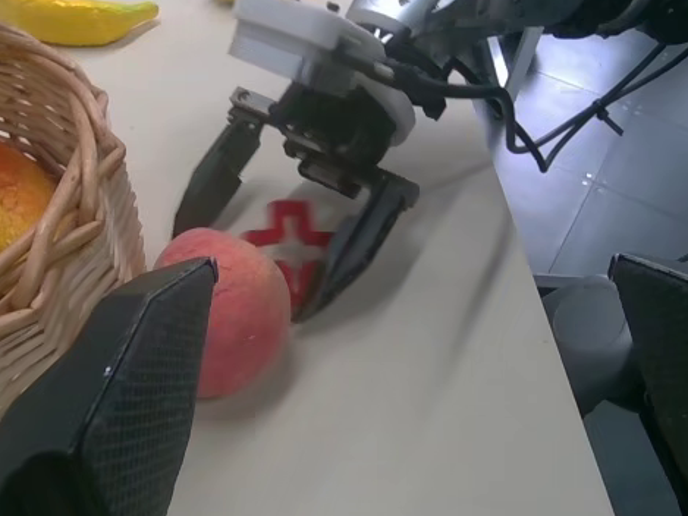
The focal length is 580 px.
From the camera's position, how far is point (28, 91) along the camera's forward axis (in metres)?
0.246

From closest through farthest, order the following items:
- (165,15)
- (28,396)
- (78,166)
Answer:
1. (28,396)
2. (78,166)
3. (165,15)

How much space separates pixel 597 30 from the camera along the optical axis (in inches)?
13.15

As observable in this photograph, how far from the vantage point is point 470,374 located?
10.48 inches

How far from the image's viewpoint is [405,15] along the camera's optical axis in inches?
10.60

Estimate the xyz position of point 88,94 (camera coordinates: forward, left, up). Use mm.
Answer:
(222, 100, 64)

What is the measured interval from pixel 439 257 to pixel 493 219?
0.164ft

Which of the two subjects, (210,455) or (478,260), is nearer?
(210,455)

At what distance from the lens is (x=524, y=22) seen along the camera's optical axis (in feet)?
1.000

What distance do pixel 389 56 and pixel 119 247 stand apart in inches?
5.96

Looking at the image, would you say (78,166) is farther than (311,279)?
No

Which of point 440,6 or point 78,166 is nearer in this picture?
point 78,166

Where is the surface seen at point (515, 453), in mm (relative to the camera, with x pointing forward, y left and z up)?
(243, -71, -81)

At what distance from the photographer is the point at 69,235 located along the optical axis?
0.543 feet

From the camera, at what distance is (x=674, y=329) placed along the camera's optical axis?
0.275ft

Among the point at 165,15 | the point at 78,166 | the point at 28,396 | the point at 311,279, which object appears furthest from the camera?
the point at 165,15

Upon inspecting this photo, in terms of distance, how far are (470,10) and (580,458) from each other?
216 millimetres

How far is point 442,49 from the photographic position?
0.981 feet

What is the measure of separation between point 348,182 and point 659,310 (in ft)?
0.710

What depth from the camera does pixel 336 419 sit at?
0.244 metres

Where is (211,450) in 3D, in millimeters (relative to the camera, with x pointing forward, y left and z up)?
(229, 52, -75)

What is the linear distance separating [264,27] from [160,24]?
28.0cm

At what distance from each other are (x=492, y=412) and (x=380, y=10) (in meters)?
0.191
